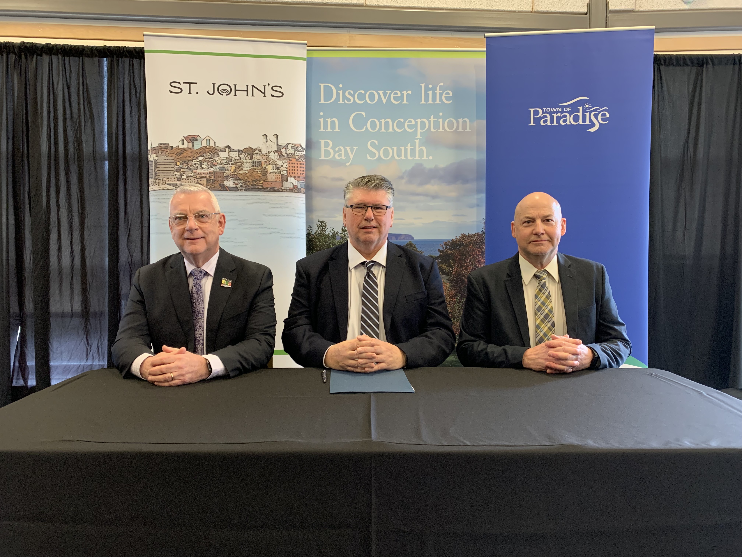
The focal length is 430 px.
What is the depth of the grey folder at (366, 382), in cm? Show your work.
Edge pixels: (329, 381), (408, 381)
Actual size ≈ 25.2 cm
Size in the image = 408 − 329 = 79 px
Distance from the camera = focal length × actual size / size in the image = 430 × 25.2 / 79 = 137.2 cm
